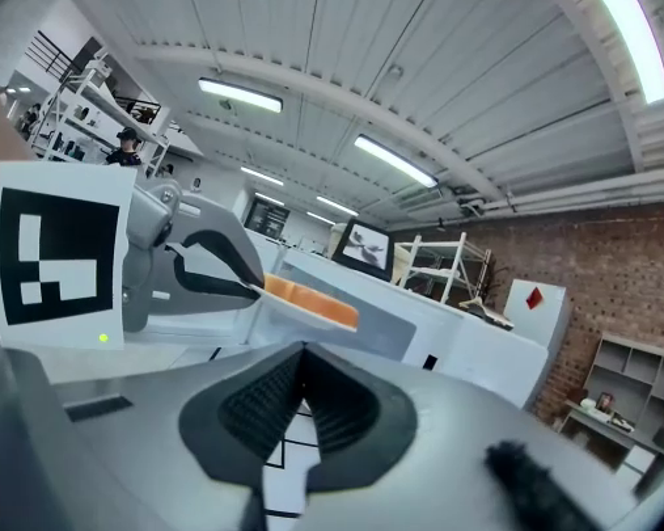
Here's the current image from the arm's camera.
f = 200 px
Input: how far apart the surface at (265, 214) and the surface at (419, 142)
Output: I'd say 3.133 m.
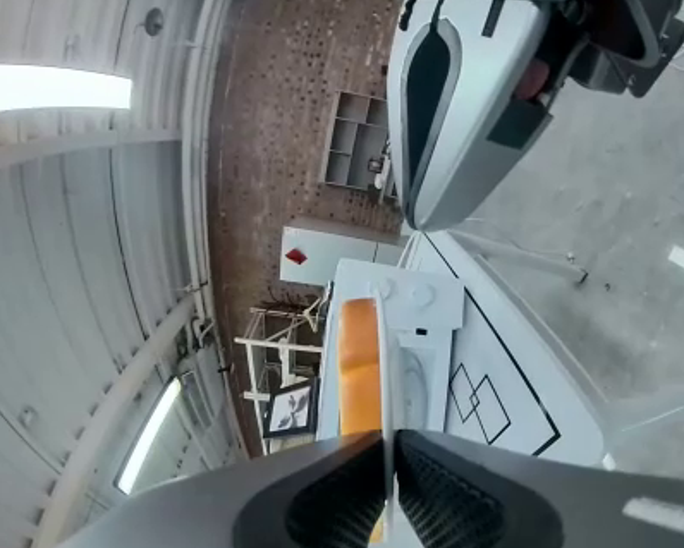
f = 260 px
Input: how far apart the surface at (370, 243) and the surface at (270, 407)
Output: I'd say 1.860 m.
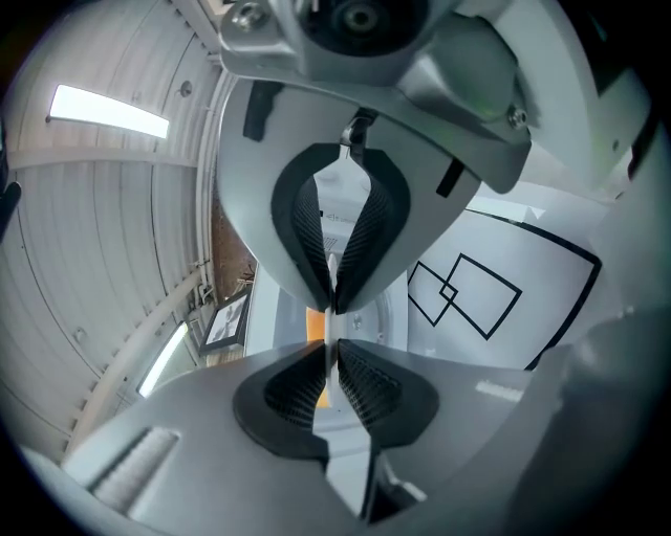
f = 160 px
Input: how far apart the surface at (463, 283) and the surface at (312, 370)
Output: I'd say 0.217 m.
